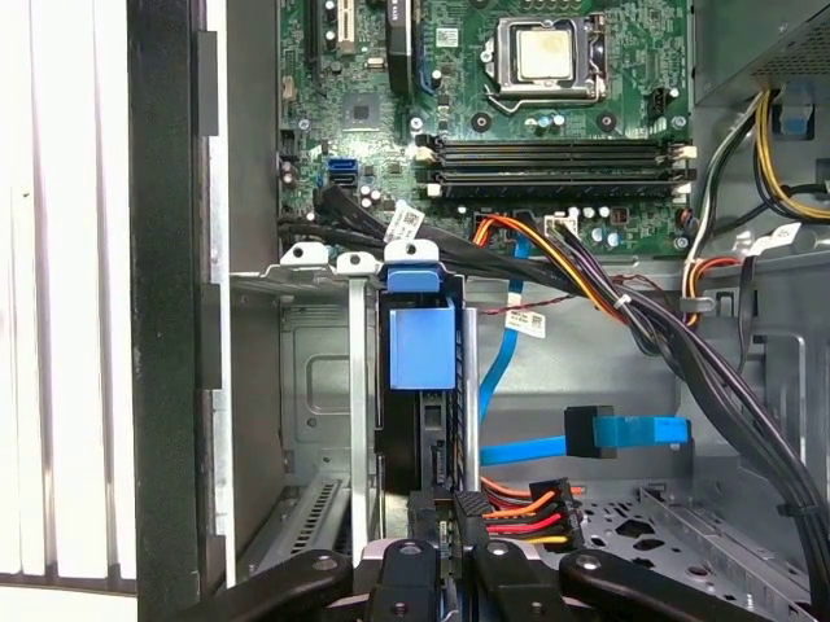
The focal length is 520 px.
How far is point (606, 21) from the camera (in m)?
0.306
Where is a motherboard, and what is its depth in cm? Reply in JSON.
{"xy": [462, 109], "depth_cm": 30.6}
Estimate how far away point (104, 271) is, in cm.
32.3
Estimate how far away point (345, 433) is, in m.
0.315
